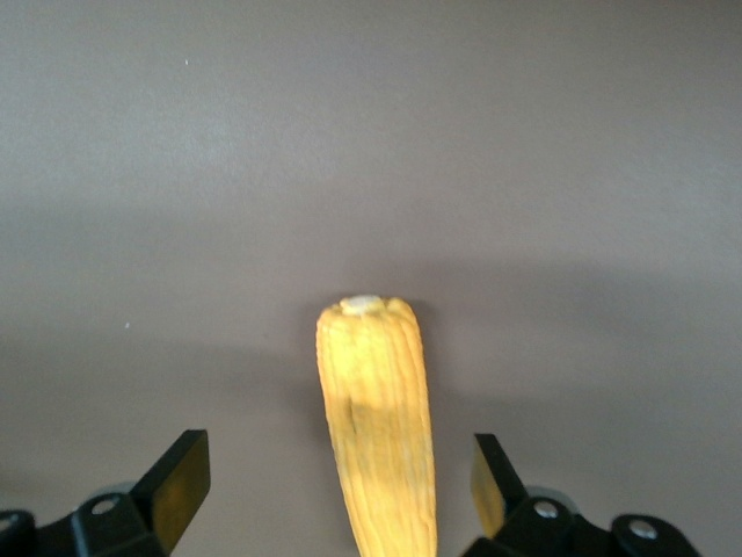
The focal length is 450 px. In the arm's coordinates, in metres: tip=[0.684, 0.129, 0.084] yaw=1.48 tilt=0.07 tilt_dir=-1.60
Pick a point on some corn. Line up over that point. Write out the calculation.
Corn: pixel (369, 345)
Going straight down, the gripper lands at: (356, 400)
Error right in the image: about 0.007 m
Error up in the image: about 0.026 m
Image right, in the arm's axes = (cos(yaw), sin(yaw)) = (cos(1.48), sin(1.48)) = (0.091, 0.996)
Image up, in the arm's axes = (-sin(yaw), cos(yaw)) = (-0.996, 0.091)
Move = error right * image right + error up * image up = 0.007 * (0.091, 0.996) + 0.026 * (-0.996, 0.091) = (-0.025, 0.009) m
Target = tip + move = (0.684, 0.129) + (-0.025, 0.009) = (0.659, 0.138) m
Length of the move = sqrt((-0.025)^2 + 0.009^2) = 0.027 m
Already lined up (within 0.02 m)? 0.027 >= 0.02, so no
